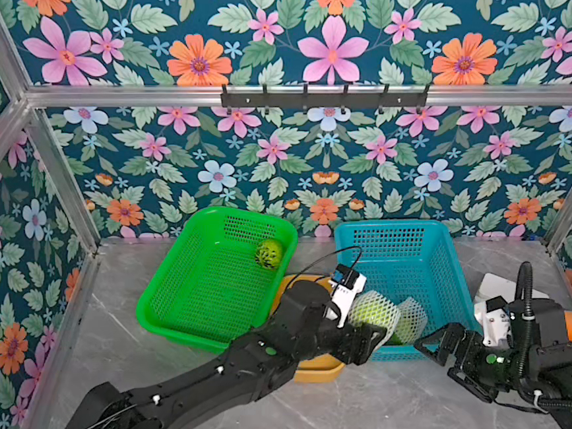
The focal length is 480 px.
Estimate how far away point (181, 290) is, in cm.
111.3
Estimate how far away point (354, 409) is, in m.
0.946
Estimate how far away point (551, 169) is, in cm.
111.0
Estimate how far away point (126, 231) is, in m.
1.245
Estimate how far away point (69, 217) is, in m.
1.172
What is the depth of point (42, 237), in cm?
106.3
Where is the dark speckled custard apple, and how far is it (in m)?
(268, 255), 1.111 m
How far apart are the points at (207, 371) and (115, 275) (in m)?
0.706
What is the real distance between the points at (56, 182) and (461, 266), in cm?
95.9
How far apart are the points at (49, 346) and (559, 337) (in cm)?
100.9
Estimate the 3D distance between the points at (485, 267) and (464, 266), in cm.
5.7
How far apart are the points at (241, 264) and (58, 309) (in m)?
0.438
